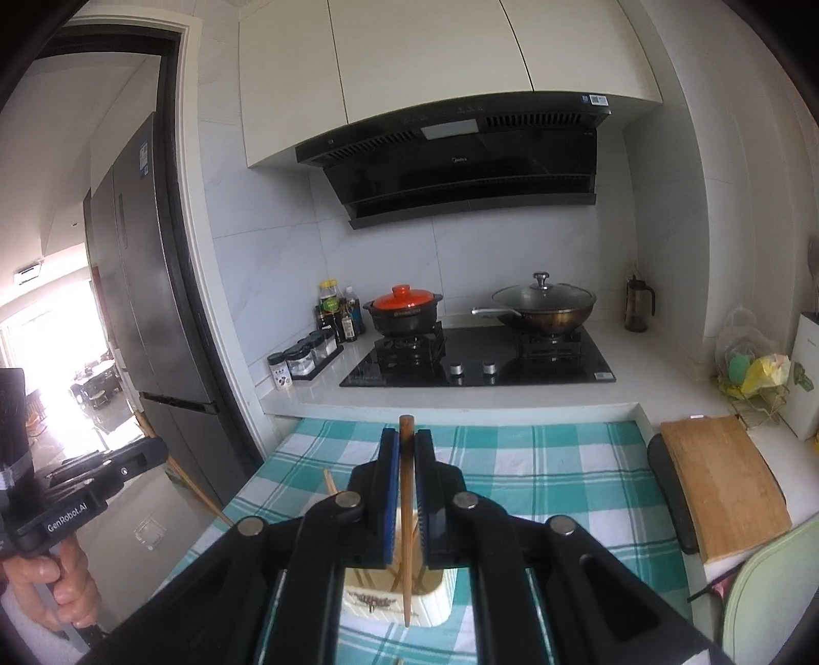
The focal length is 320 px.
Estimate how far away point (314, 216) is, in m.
1.194
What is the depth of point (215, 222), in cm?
71.9
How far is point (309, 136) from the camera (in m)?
0.719
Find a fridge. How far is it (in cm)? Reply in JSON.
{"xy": [149, 312], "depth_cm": 87.1}
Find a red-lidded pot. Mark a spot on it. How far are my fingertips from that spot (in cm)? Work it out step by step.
Where the fingertips would meet: at (407, 440), depth ~ 12.9 cm
Red-lidded pot: at (405, 312), depth ~ 90.7 cm
Ahead = object depth - fingertip depth = 90.7 - 12.9 = 77.8 cm
Right of the fingertips ~ 0.1 cm
Down from the fingertips ~ -15.6 cm
Total distance = sqrt(ahead**2 + right**2 + down**2) = sqrt(77.8**2 + 0.1**2 + (-15.6)**2) = 79.3 cm
